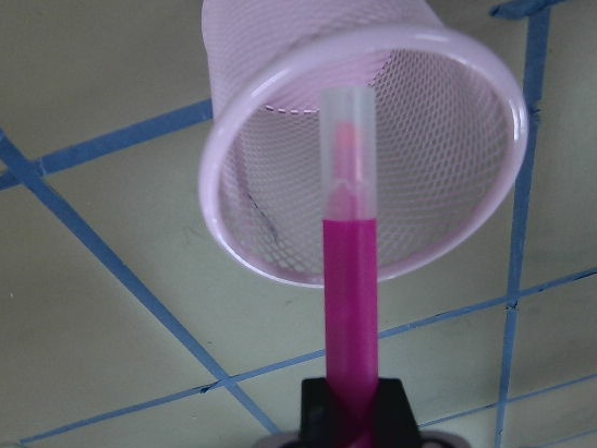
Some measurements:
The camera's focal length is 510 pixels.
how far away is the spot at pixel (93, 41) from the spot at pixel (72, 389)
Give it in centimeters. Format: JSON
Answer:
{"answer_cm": 28.2}
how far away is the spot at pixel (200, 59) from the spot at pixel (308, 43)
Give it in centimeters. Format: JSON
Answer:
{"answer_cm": 10.7}
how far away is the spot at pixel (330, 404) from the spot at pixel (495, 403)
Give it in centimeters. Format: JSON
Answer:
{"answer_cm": 50.5}
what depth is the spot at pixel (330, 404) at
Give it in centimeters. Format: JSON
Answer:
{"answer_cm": 14.0}
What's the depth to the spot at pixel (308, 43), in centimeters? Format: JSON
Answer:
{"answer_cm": 11.2}
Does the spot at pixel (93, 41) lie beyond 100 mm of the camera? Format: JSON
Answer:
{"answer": true}
